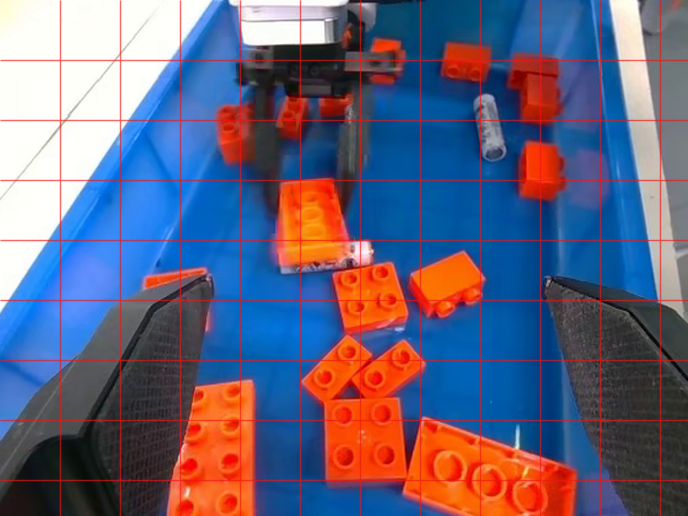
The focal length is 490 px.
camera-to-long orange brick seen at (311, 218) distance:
24.1 centimeters
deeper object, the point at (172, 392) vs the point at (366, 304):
the point at (366, 304)
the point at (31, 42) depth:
37.4 centimeters
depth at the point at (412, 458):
18.0 centimeters
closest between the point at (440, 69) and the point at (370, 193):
the point at (370, 193)
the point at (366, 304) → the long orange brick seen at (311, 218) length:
5.3 centimeters
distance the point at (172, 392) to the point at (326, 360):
13.7 centimeters
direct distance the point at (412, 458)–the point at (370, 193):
14.5 centimeters
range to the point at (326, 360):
21.1 centimeters
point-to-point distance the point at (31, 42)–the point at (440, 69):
32.2 centimeters
